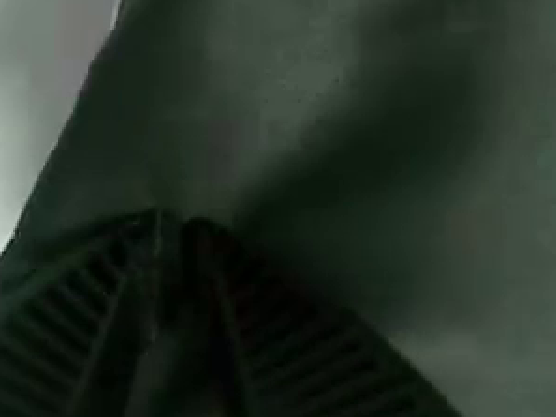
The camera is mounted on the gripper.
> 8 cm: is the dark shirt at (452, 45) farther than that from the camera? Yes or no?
Yes.
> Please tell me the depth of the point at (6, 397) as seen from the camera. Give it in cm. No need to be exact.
9 cm.
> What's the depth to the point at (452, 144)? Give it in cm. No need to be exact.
15 cm.
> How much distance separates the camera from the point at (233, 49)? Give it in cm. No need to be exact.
14 cm.
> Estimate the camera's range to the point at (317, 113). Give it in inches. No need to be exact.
6 in.
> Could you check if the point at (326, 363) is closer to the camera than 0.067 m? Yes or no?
No.
